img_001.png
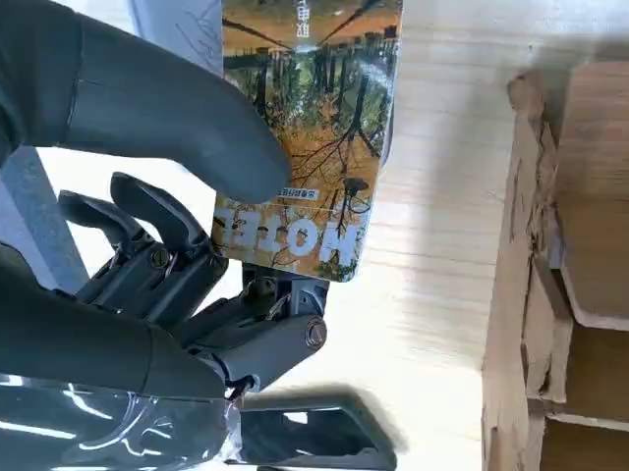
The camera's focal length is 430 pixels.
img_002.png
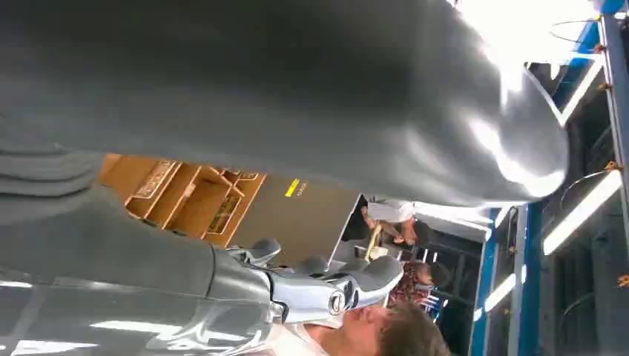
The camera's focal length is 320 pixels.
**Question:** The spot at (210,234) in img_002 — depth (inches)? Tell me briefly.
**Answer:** About 16.0 inches from the camera.

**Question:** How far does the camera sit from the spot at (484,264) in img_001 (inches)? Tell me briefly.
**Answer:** Roughly 7.2 inches from the viewpoint.

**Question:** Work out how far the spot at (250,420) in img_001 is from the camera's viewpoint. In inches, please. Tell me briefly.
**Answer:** Approximately 12.2 inches.

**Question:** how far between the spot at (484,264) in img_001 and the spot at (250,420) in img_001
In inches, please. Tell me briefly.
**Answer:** Approximately 8.4 inches.

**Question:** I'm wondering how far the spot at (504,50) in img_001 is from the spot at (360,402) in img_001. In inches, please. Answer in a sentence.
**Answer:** It comes to 8.4 inches.

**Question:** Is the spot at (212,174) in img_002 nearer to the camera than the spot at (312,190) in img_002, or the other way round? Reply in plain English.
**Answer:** The spot at (212,174) in img_002, by the look of it.

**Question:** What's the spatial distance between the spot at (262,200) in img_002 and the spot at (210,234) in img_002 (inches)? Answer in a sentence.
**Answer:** It comes to 9.6 inches.

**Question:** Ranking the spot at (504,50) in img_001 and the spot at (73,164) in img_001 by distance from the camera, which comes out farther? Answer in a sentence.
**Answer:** The spot at (73,164) in img_001 is further.

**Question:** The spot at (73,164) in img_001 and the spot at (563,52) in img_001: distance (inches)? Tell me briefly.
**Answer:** ~9.0 inches

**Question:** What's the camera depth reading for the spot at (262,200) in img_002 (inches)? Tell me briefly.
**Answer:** About 25.5 inches.

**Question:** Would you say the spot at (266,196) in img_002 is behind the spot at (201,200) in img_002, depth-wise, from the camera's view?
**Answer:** yes

